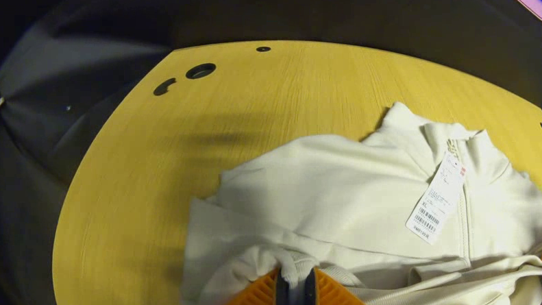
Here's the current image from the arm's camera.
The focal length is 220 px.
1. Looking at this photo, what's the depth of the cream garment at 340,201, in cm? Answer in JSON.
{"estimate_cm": 17.4}
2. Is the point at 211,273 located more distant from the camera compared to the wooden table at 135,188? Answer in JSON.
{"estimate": false}
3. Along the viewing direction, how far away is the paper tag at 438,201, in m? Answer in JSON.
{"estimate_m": 0.167}
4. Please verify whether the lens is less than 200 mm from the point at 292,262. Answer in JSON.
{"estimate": true}
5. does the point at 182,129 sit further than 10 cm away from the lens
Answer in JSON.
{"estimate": true}
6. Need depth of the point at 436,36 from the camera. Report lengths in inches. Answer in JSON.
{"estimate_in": 11.3}
